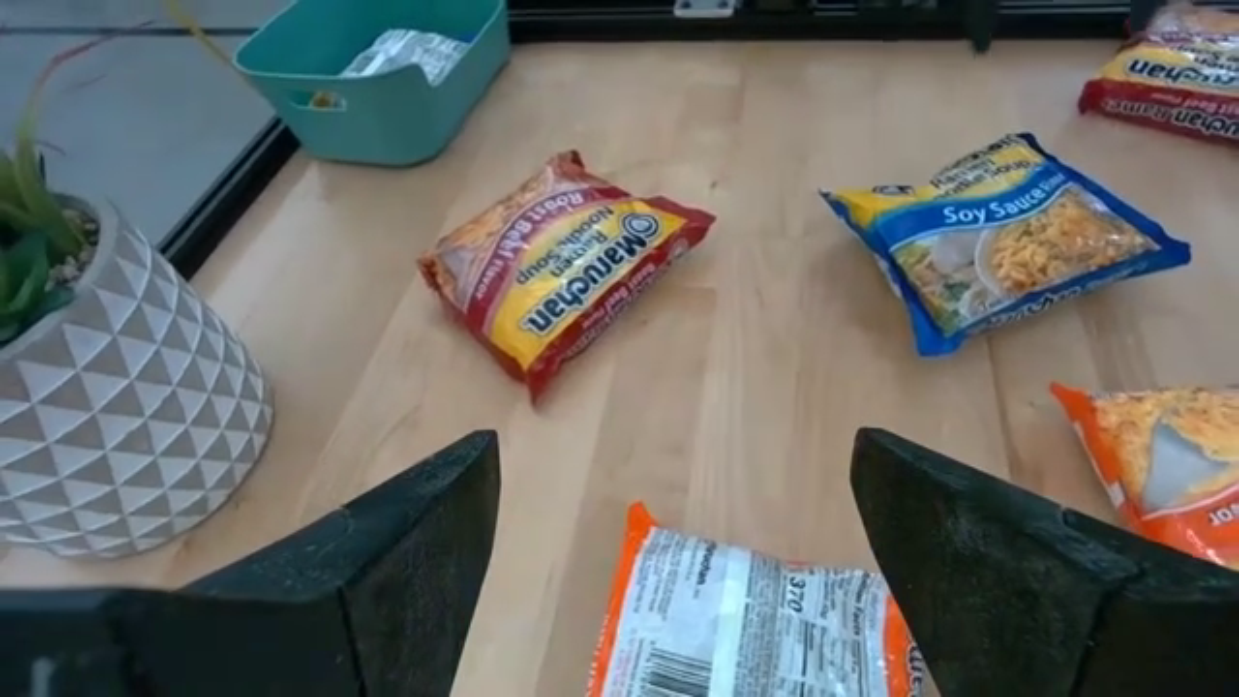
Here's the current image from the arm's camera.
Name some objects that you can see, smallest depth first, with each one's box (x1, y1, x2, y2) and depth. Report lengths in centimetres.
1. orange ramen noodle packet: [587, 503, 925, 697]; 22.3 cm
2. orange ramen noodle packet: [1051, 383, 1239, 569]; 24.0 cm
3. white geometric plant pot: [0, 199, 273, 558]; 24.8 cm
4. blue ramen noodle packet: [821, 134, 1191, 356]; 30.4 cm
5. orange ramen noodle packet: [420, 151, 714, 399]; 33.0 cm
6. red ramen noodle packet: [1078, 4, 1239, 143]; 38.3 cm
7. teal plastic basket: [234, 0, 511, 167]; 42.1 cm
8. white packet: [341, 29, 468, 87]; 49.2 cm

